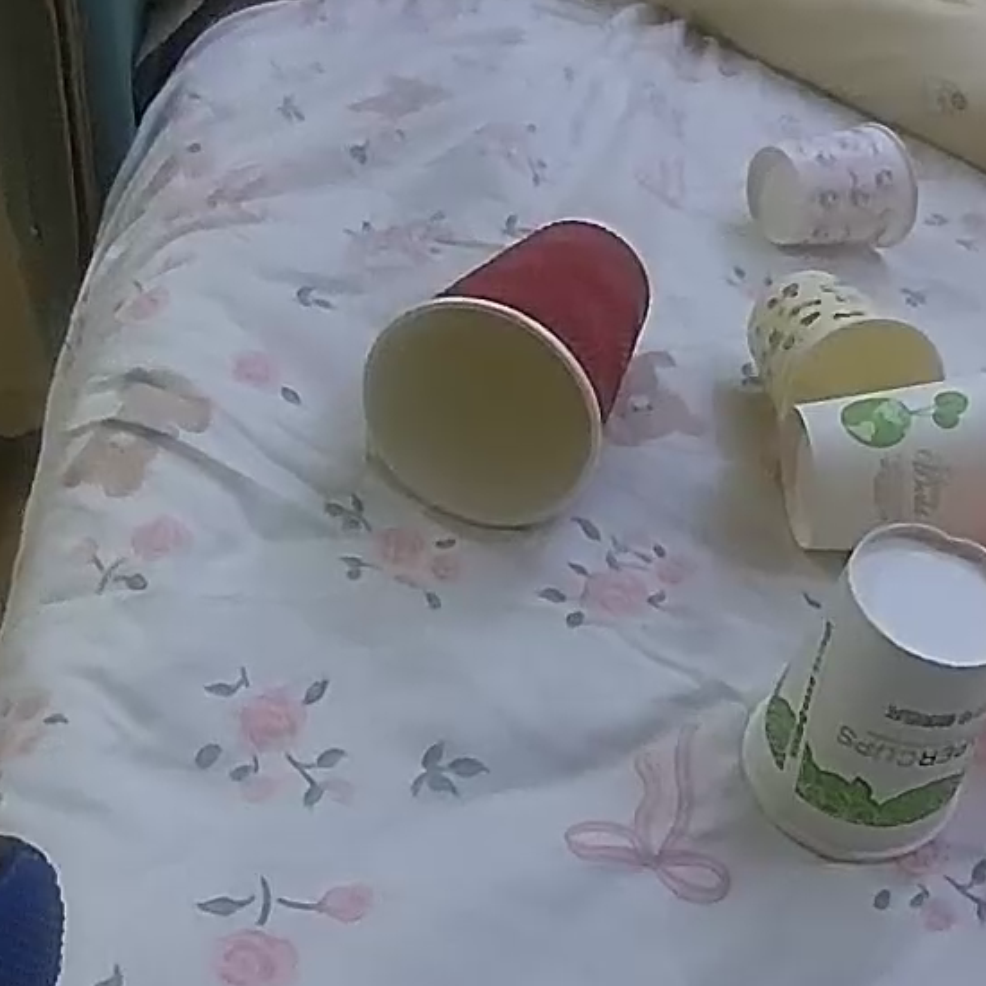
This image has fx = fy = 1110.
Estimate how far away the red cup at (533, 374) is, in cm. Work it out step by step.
Real size ≈ 7.7 cm
Endpoints: (394, 320), (613, 405)
Apparent size = √((613 - 394)² + (405 - 320)²) = 235 px
Depth = focal length · real size / apparent size = 1110 · 7.7 / 235 = 36.4 cm
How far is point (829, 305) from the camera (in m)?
0.410
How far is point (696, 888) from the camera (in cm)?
29.5
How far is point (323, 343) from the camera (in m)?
0.447
